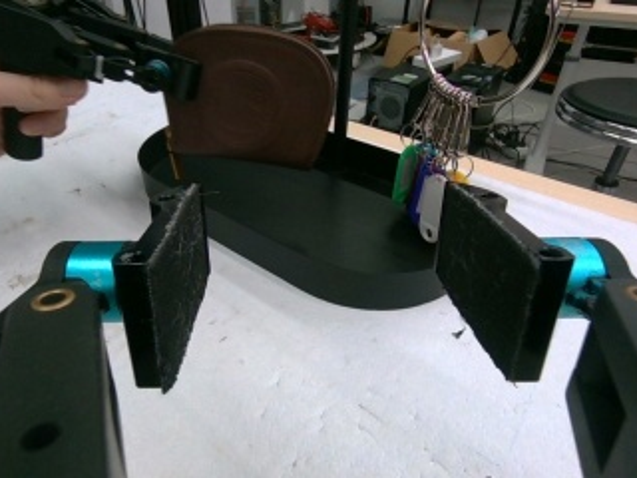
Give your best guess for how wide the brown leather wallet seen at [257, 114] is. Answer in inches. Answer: Best guess: 3.3 in.
